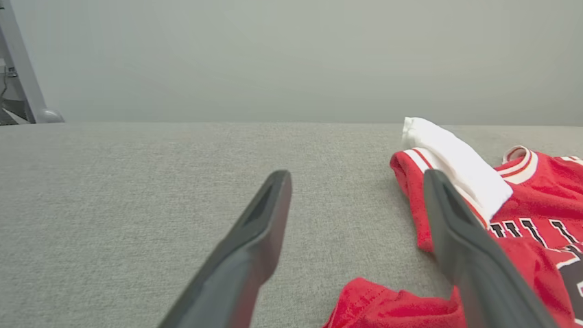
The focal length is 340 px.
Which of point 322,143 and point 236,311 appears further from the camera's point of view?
point 322,143

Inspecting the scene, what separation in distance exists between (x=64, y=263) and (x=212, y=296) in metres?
0.225

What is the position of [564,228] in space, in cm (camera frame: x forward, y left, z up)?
(27.3, -25.0, -6.0)

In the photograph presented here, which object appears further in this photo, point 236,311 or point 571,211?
point 571,211

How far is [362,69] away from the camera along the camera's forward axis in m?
0.629

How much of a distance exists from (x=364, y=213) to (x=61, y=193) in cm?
25.3

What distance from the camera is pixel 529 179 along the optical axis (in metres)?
0.311

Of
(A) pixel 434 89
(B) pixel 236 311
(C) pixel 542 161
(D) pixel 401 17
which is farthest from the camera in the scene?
(A) pixel 434 89

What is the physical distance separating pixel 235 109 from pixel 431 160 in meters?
0.472

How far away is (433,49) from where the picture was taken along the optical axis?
60.1 centimetres

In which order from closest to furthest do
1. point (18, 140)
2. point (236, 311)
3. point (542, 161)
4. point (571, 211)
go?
1. point (236, 311)
2. point (571, 211)
3. point (542, 161)
4. point (18, 140)

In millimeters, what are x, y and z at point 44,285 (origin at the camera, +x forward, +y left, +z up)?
(230, 154, -76)

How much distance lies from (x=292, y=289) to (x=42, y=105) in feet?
2.204

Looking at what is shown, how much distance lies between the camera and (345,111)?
68.0 cm

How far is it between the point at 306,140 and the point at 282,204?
0.302m

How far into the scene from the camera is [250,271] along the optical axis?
0.251 feet

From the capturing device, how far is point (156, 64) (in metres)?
0.629

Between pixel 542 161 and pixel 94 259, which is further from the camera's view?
pixel 542 161

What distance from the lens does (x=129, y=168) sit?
1.099ft

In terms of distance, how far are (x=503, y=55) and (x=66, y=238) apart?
2.382 ft

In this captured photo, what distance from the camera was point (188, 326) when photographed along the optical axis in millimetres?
64

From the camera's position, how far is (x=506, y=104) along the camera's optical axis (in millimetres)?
668

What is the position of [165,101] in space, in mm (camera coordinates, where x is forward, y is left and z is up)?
(671, 234, 119)
